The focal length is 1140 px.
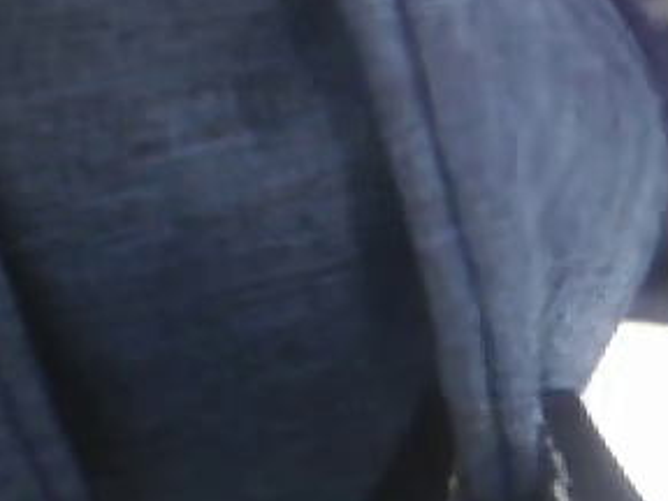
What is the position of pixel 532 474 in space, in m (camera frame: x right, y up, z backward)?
(0.017, -0.019, -0.098)

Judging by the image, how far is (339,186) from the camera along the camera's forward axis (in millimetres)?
111

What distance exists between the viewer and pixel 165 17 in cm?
11.2

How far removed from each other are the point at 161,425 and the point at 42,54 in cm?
3.8

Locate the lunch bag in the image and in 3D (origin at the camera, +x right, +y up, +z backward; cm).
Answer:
(86, 189), at (-2.3, 0.6, -11.3)

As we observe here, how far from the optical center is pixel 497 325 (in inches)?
3.82

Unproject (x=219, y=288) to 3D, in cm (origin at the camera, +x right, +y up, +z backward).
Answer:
(-1.1, -0.4, -11.4)

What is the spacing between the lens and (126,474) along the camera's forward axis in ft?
0.40

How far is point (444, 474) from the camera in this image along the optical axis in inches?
3.85

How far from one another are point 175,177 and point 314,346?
2.2cm

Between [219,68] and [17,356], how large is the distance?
3.4 cm

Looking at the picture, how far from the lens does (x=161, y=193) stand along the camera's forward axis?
11.2 cm

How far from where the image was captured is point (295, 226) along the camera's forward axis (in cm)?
11.2

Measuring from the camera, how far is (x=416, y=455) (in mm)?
101
